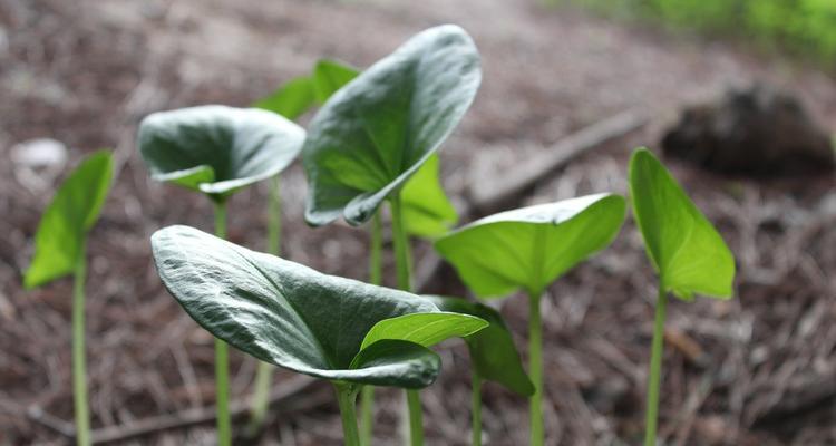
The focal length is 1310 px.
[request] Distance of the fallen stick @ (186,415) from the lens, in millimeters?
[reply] 555
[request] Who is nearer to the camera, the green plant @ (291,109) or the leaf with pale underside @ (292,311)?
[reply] leaf with pale underside
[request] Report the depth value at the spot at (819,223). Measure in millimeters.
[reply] 732
